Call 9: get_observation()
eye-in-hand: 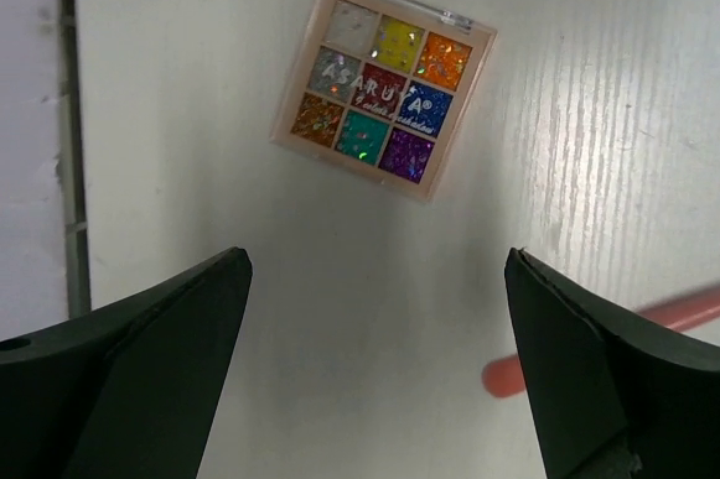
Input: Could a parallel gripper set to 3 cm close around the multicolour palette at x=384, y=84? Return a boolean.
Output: false
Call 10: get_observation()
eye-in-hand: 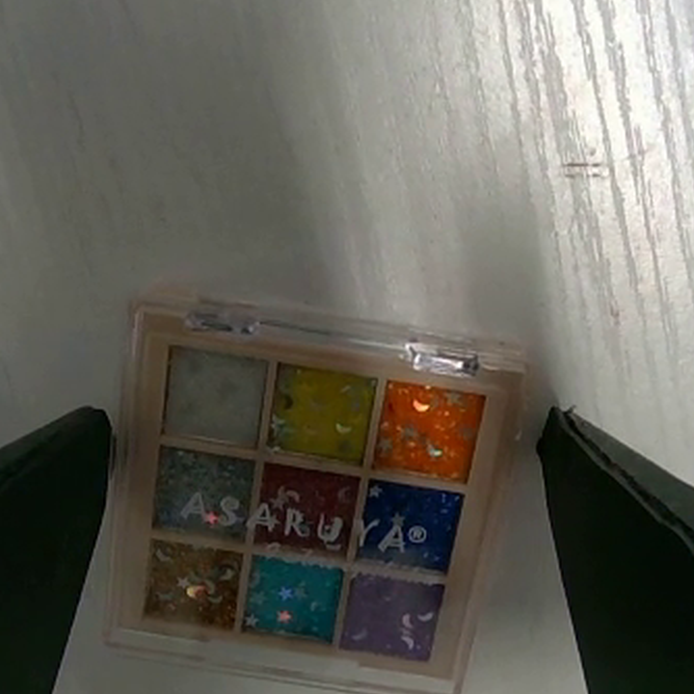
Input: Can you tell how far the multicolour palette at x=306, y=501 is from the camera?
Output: approximately 15.0 cm
